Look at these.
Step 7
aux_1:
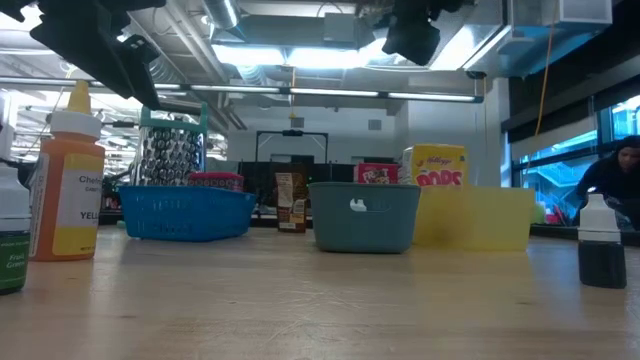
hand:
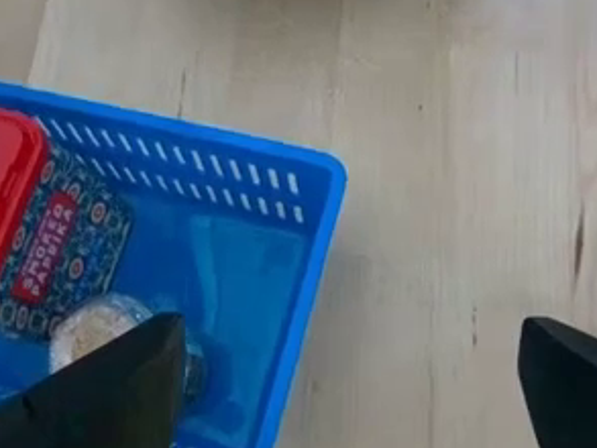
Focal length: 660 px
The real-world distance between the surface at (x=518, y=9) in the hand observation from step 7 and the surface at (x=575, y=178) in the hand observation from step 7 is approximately 78 mm.
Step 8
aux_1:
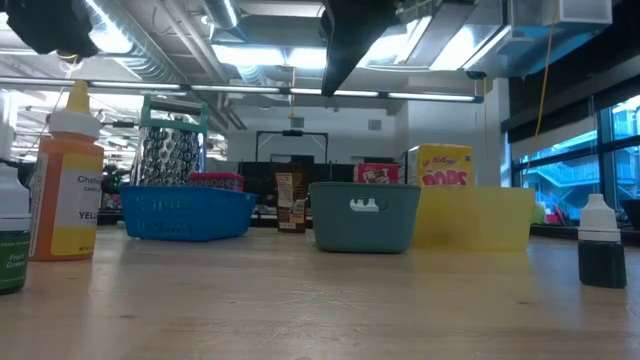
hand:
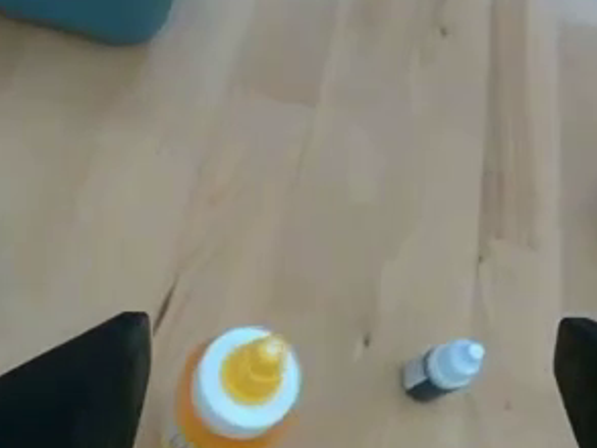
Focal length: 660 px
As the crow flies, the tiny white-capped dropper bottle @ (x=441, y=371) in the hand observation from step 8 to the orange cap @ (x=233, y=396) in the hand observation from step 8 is 116 mm.
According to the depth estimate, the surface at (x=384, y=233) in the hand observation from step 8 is 316 mm from the camera.
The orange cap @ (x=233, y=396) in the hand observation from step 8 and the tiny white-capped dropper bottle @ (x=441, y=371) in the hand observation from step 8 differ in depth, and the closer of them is the orange cap.
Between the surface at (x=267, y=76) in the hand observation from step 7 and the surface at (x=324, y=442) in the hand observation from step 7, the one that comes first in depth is the surface at (x=324, y=442) in the hand observation from step 7.
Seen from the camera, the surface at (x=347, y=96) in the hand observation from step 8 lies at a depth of 348 mm.
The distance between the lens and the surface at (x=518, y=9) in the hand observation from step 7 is 280 mm.
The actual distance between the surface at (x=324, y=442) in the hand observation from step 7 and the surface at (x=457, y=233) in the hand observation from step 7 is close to 93 mm.
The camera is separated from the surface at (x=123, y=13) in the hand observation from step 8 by 295 mm.
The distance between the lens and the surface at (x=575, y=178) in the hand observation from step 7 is 256 mm.
